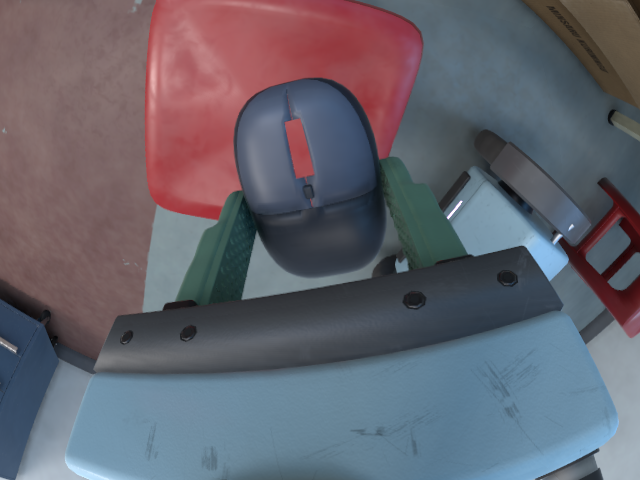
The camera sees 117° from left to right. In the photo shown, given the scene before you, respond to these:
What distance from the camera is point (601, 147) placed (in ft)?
2.382

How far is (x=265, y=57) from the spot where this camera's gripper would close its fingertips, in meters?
0.189

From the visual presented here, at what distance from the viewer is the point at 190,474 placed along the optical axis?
39mm

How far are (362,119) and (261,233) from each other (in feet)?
0.218

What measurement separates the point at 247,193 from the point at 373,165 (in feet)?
0.179

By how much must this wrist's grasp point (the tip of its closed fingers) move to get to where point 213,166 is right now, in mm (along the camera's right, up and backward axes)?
(-116, 57, -176)

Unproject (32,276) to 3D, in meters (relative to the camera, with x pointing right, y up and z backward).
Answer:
(-1.419, -0.180, -1.077)

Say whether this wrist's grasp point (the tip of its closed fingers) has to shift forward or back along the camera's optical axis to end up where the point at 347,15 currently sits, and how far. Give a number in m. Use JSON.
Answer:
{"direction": "forward", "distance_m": 0.081}

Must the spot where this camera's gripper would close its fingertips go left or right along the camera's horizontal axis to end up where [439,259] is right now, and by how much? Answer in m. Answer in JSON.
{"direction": "right", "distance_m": 0.035}

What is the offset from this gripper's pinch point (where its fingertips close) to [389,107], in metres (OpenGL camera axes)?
(0.071, 0.108, -0.137)

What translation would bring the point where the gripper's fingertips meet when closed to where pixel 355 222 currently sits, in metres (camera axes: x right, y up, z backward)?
(0.017, -0.017, 0.020)

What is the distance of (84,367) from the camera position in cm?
145.7

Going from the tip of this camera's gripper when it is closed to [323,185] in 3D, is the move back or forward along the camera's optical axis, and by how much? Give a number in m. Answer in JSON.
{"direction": "back", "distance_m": 0.028}

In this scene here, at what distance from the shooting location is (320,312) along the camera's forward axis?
0.206 feet

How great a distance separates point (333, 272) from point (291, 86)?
0.297ft

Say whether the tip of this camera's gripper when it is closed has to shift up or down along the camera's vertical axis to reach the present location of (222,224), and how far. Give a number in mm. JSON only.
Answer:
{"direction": "down", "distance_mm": 18}

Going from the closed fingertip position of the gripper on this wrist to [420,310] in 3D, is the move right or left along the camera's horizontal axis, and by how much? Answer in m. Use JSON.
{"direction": "right", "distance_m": 0.021}

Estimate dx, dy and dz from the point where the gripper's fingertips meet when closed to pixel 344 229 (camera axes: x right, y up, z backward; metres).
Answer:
(0.013, -0.020, 0.019)

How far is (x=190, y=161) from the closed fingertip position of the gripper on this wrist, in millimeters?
231

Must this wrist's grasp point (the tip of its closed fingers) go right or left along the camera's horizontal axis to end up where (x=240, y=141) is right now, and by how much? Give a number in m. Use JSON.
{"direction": "left", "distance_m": 0.030}
